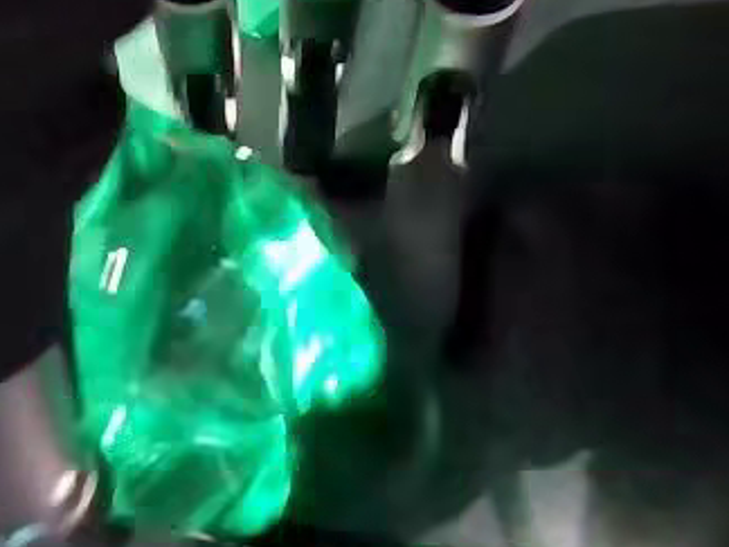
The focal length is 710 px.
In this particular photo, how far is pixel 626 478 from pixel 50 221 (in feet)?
0.42

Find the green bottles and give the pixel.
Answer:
(221, 334)

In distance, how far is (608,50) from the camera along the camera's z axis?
20.3cm

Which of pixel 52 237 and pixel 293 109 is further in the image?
pixel 293 109

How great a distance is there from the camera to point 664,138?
189 mm

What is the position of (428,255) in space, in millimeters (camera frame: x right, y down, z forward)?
(15, -4, 179)

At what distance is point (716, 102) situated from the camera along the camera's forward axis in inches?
7.54

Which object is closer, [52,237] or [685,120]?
[52,237]

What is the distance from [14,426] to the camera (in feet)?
0.23

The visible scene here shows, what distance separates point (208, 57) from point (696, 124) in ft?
0.38

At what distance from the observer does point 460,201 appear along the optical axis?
7.30 inches

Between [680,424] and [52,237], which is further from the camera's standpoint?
[680,424]

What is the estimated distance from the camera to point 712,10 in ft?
0.67

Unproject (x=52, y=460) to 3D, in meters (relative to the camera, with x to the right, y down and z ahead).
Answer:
(-0.036, 0.022, 0.076)

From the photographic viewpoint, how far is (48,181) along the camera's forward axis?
0.06 metres

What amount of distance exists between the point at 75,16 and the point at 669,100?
0.17 m

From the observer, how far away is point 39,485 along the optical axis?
0.08 metres

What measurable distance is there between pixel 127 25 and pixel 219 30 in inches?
3.53
